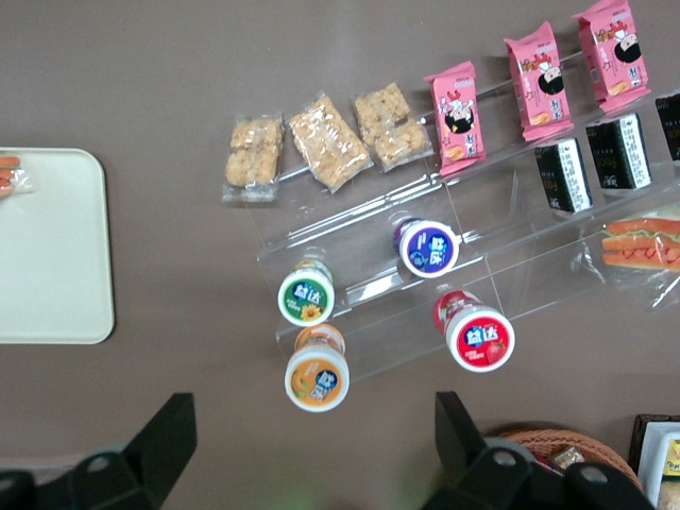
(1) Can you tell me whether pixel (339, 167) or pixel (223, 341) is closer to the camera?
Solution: pixel (339, 167)
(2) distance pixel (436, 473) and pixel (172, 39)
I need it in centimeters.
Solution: about 70.9 cm
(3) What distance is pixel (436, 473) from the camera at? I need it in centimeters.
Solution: about 61.2 cm
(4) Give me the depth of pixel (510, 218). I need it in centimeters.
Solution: about 55.7 cm
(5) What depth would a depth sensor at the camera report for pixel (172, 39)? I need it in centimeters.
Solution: about 52.1 cm
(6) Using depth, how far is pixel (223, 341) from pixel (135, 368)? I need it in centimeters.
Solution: about 13.5 cm
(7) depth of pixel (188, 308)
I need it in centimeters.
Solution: about 57.2 cm
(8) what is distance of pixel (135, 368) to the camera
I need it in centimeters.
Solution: about 58.4 cm
